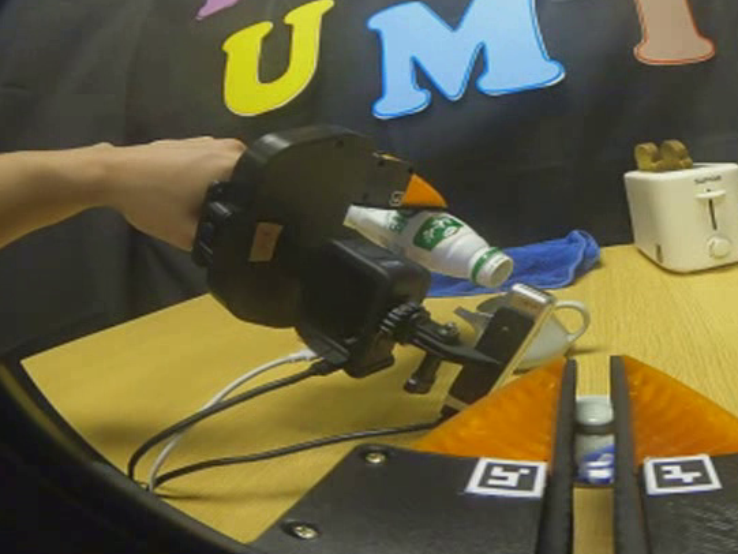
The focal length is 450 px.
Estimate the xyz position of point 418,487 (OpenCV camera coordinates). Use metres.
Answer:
(0.004, 0.046, 0.076)

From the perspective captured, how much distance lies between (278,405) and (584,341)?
0.963ft

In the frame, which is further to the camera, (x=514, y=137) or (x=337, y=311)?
(x=514, y=137)

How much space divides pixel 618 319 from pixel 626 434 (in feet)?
1.153

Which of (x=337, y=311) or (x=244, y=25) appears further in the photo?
(x=244, y=25)

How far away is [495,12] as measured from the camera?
61.9cm

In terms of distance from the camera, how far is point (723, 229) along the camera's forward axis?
378mm

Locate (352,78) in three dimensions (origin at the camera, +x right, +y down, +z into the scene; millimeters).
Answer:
(-63, -435, 798)

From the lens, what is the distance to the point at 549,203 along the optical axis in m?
0.694

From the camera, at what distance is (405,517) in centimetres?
6.8

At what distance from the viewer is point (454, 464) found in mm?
82

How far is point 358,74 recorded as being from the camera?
0.790 m

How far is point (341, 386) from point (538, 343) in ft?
0.618

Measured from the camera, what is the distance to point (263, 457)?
296mm

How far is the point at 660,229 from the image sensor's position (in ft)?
1.448

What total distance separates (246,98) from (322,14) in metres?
0.277

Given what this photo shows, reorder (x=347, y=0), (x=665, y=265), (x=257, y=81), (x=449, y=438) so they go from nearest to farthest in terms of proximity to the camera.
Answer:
(x=449, y=438) < (x=665, y=265) < (x=347, y=0) < (x=257, y=81)

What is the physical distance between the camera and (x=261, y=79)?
907mm

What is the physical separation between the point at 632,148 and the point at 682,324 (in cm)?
43.0

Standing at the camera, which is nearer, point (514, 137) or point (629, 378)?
point (629, 378)

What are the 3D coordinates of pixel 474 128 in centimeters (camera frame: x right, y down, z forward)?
(17.4, -29.3, 70.3)

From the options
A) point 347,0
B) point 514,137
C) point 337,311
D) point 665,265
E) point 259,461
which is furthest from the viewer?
point 347,0

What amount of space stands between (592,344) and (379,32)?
2.491 ft
